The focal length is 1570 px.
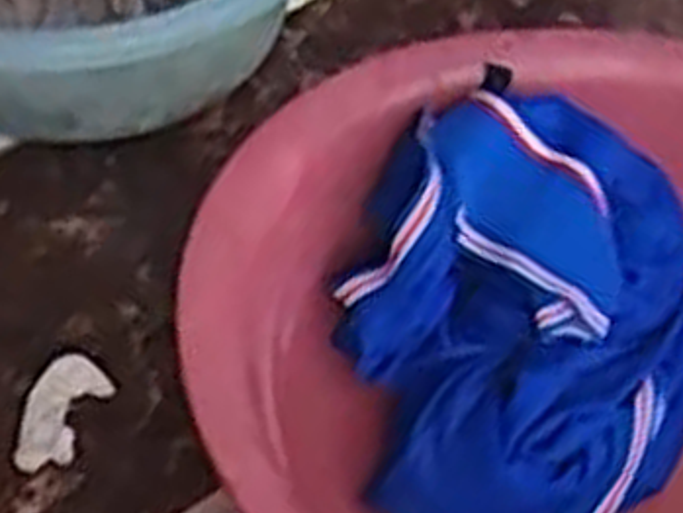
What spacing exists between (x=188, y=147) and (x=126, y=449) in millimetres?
191

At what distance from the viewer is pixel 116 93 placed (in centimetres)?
84.2

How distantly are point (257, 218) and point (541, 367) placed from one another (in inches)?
5.51

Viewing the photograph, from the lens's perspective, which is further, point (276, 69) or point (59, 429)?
point (276, 69)

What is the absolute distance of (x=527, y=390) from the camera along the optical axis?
0.668 metres

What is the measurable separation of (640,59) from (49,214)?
324mm

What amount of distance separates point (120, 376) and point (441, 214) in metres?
0.181

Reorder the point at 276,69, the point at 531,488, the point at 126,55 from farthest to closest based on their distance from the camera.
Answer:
the point at 276,69 > the point at 126,55 > the point at 531,488

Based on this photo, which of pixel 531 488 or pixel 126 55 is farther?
pixel 126 55

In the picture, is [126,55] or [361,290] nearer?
[361,290]

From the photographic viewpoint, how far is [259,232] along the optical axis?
0.659 meters

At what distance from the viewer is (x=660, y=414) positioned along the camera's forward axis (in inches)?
27.28

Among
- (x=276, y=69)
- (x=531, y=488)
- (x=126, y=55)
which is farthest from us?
(x=276, y=69)

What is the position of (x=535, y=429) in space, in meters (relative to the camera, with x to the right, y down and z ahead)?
(0.084, 0.075, 0.676)

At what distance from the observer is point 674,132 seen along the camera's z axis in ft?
2.619

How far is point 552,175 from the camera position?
2.352 ft

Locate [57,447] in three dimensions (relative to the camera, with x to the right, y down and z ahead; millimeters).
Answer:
(-132, 89, 731)

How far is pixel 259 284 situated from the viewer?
652 mm

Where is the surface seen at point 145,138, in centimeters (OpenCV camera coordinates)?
(-10.8, -6.5, 87.4)

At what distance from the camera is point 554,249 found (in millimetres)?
704

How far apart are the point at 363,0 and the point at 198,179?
17.9 centimetres

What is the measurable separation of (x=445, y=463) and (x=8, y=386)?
0.733 ft

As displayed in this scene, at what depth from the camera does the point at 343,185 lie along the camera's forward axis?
0.716m
